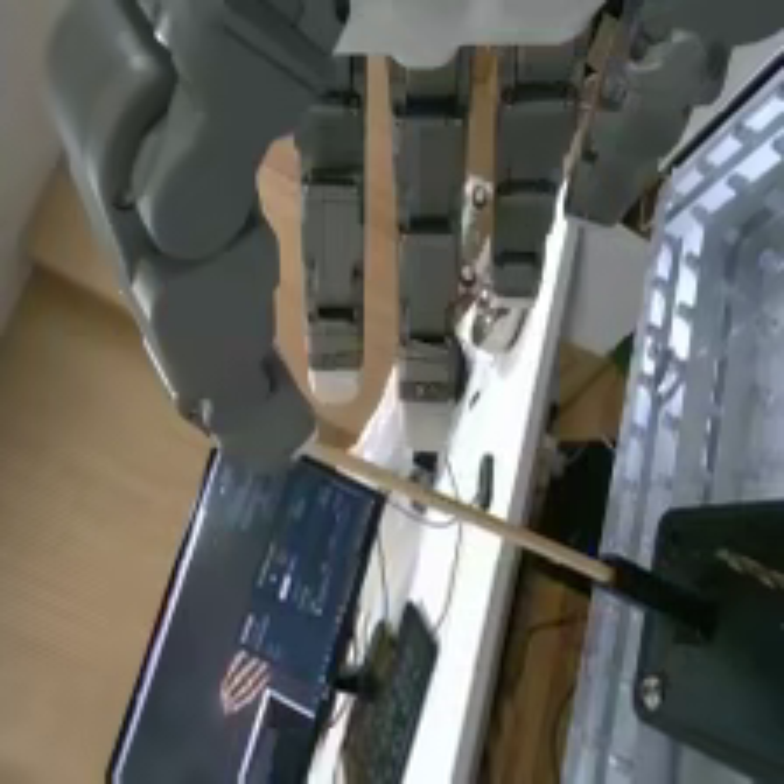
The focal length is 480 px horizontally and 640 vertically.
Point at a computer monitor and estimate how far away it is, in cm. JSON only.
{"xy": [250, 638], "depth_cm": 85.2}
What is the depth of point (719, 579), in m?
0.184
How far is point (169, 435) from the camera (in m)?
2.568
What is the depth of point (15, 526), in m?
2.402
